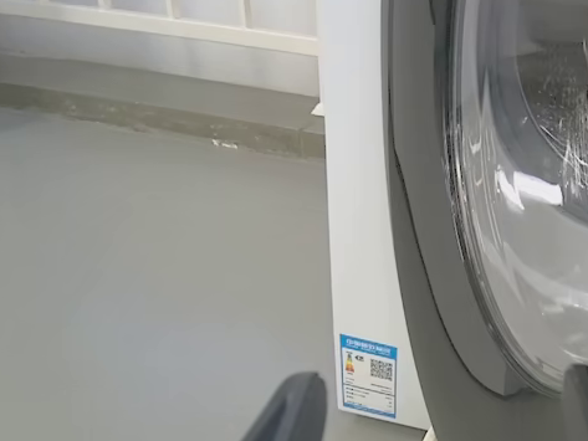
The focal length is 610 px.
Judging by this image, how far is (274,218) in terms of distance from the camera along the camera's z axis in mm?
1215

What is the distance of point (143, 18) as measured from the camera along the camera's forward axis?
1590 mm

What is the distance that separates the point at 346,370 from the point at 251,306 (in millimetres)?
307

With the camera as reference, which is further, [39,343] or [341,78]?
[39,343]

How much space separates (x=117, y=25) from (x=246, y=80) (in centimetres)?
30.7

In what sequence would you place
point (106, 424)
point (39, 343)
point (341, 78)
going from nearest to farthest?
point (341, 78) < point (106, 424) < point (39, 343)

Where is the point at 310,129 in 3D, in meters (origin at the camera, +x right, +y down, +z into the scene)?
(0.039, -0.200, 1.434)

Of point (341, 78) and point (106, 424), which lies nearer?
point (341, 78)

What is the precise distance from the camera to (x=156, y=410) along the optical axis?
0.77 m

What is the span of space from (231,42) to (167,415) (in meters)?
0.99

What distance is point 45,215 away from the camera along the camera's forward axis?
126.9cm

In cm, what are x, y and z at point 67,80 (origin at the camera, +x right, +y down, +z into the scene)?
(-54.2, -34.2, 175.0)

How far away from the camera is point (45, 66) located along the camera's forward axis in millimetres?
1856

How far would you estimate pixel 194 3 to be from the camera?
1.53 meters

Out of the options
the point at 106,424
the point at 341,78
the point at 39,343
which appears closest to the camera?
the point at 341,78

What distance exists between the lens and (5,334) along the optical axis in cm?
93.6

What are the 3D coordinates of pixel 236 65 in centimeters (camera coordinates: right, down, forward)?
(-13.1, -37.9, 164.6)

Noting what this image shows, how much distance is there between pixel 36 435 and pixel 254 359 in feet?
0.82

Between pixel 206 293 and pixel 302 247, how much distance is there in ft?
0.64

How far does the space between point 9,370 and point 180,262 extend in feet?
0.99

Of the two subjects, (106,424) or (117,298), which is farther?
(117,298)

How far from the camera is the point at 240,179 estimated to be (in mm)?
1377

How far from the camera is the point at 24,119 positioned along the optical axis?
173.9cm
